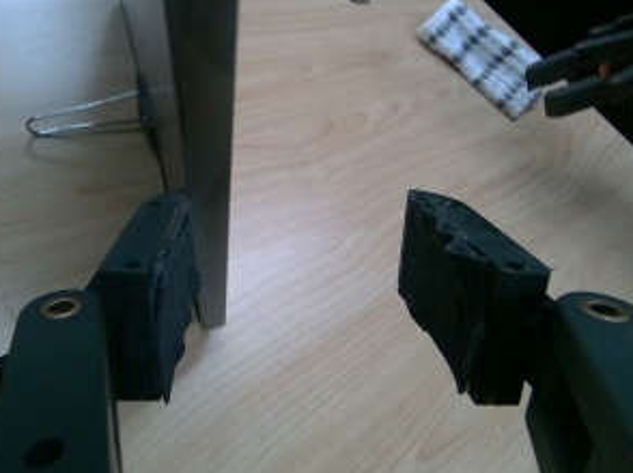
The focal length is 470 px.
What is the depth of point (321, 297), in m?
0.29
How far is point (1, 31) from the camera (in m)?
0.32
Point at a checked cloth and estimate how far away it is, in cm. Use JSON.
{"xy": [479, 52], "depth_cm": 51.8}
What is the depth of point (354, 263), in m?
0.32
